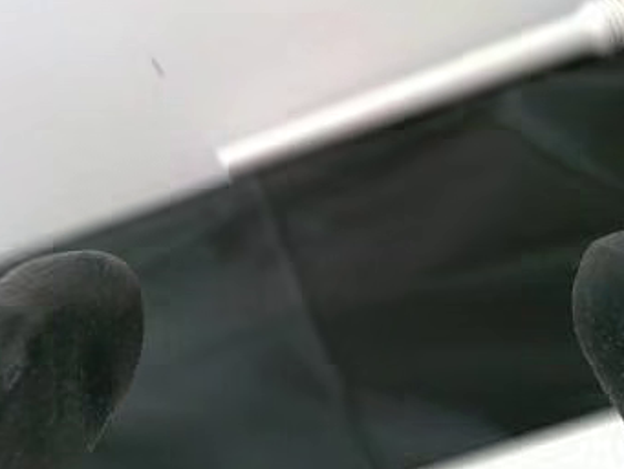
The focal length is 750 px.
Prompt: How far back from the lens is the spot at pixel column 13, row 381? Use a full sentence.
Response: The camera's distance to the spot at pixel column 13, row 381 comes out to 2.6 inches.

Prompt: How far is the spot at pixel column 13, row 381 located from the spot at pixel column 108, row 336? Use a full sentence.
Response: Taking depth into account, the spot at pixel column 13, row 381 and the spot at pixel column 108, row 336 are 1.0 inches apart.

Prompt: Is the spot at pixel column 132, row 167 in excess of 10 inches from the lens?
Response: yes

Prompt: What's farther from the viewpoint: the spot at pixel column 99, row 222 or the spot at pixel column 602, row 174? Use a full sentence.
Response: Given the spot at pixel column 99, row 222 and the spot at pixel column 602, row 174, the farther one from the lens is the spot at pixel column 99, row 222.

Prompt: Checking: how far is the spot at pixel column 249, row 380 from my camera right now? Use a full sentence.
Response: The range from the camera to the spot at pixel column 249, row 380 is 15.8 inches.

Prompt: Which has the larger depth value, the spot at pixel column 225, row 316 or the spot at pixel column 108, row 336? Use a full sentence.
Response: In this photo, of the spot at pixel column 225, row 316 and the spot at pixel column 108, row 336, the more distant one is the spot at pixel column 225, row 316.

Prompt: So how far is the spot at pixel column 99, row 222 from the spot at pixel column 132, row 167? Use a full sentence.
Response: Measured in 3D, the distance from the spot at pixel column 99, row 222 to the spot at pixel column 132, row 167 is 2.7 inches.

